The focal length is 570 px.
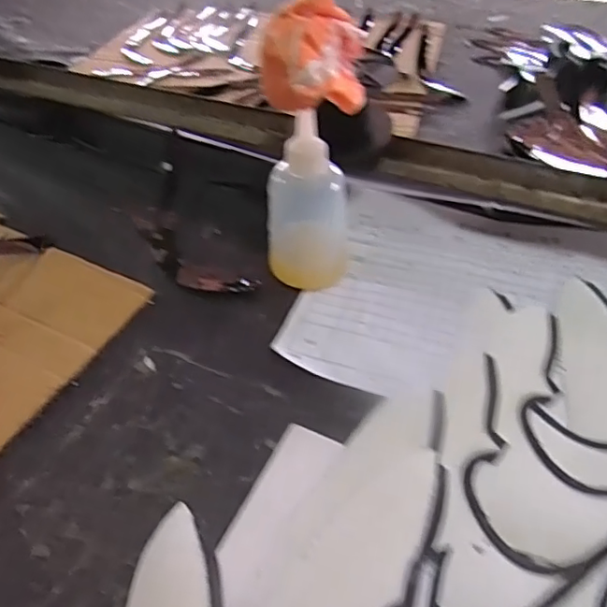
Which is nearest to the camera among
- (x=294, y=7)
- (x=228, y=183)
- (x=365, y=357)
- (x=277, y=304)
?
(x=294, y=7)

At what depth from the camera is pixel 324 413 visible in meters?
0.381

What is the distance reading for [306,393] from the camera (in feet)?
1.293

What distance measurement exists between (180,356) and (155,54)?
1.894ft

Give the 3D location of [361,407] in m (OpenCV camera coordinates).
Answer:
(0.039, 0.069, 0.381)

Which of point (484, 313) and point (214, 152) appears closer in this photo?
point (484, 313)

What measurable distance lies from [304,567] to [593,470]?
181 mm

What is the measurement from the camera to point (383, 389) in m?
0.391

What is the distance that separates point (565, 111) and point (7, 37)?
0.854 m

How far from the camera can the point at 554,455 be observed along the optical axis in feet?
1.151

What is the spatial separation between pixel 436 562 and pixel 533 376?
0.154 m

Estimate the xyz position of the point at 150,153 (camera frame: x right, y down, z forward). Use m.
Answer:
(-0.162, -0.158, 0.596)

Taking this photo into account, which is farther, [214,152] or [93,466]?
[214,152]

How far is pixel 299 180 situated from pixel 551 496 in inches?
10.49

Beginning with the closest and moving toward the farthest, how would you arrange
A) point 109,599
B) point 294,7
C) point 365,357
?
point 109,599 < point 294,7 < point 365,357

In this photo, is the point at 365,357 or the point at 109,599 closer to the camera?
the point at 109,599

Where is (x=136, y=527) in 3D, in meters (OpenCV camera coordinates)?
(-0.098, 0.131, 0.335)

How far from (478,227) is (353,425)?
0.236m

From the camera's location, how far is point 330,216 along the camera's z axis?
44.0cm

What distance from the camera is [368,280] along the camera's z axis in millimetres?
473

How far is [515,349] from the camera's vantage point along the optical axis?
41.2 cm

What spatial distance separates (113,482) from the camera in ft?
1.163

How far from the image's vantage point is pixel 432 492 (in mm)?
329
